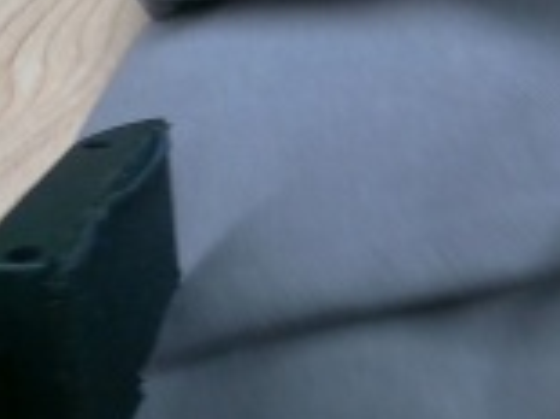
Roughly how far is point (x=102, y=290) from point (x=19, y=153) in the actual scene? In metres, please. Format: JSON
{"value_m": 0.099}
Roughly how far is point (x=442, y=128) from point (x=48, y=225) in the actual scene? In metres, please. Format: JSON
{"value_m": 0.085}
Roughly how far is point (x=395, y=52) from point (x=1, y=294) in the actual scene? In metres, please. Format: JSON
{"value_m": 0.106}
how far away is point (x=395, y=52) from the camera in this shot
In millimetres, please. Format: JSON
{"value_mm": 160}
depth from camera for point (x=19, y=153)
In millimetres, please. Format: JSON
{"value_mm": 172}
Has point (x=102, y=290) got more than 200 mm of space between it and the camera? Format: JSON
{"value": false}
